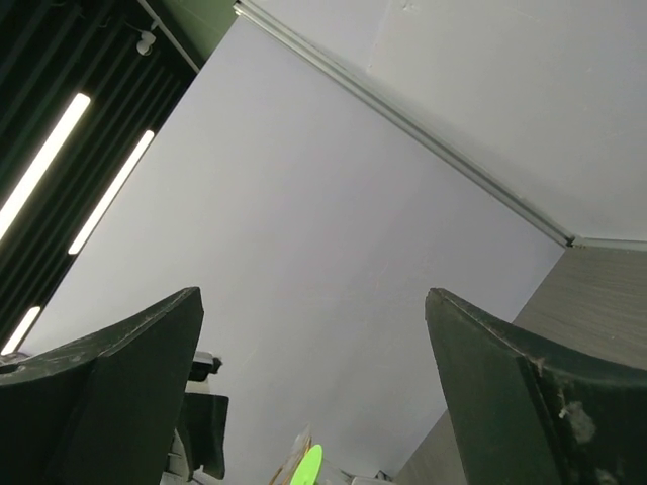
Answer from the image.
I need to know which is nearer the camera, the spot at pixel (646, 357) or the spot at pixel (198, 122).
The spot at pixel (646, 357)

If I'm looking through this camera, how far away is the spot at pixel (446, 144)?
91.0 cm

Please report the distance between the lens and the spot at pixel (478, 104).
66.7 cm

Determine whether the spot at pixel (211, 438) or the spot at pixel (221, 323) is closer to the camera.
The spot at pixel (211, 438)

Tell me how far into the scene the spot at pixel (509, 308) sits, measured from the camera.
94.9 cm

